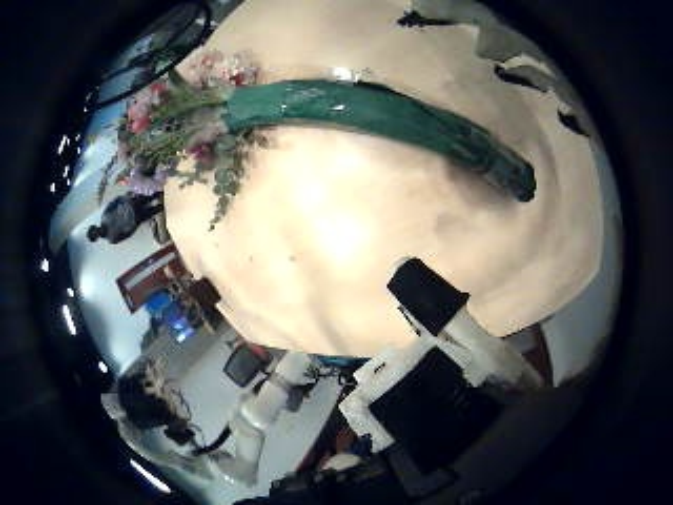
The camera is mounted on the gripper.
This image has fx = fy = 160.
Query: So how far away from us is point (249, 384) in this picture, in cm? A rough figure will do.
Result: 156 centimeters
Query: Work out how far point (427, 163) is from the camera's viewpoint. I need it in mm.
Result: 107 millimeters
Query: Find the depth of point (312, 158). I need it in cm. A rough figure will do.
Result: 15 centimeters
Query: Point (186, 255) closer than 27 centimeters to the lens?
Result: No
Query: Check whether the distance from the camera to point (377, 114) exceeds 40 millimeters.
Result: Yes
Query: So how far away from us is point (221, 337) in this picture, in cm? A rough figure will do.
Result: 211 centimeters
